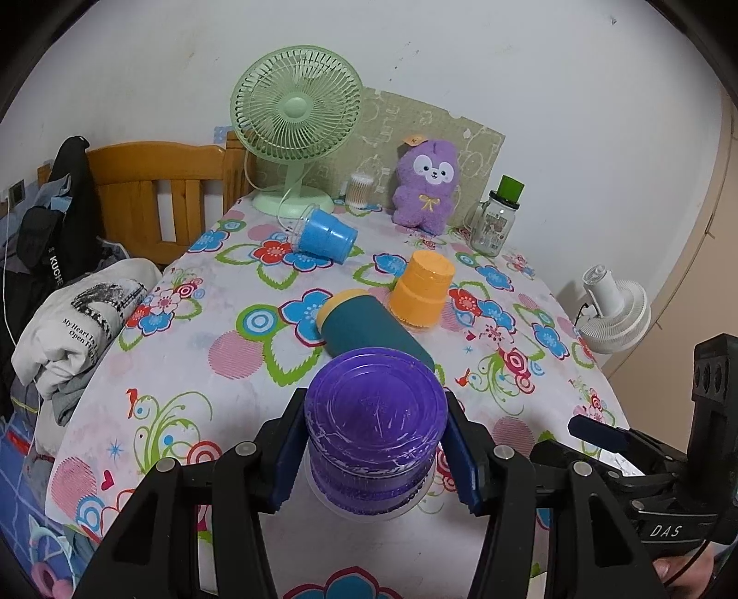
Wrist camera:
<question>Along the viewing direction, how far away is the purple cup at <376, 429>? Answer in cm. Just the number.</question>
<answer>9.3</answer>
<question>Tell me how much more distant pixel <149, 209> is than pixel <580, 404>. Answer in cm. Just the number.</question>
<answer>26.5</answer>
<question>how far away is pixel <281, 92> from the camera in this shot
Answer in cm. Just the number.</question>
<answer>30.9</answer>
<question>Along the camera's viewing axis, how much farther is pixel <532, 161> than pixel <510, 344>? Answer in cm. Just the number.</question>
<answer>20.2</answer>
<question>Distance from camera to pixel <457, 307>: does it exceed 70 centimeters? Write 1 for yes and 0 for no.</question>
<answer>0</answer>
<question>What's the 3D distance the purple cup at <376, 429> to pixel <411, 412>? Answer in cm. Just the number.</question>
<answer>1.4</answer>
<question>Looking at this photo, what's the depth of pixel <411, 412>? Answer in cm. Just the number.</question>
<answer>9.8</answer>
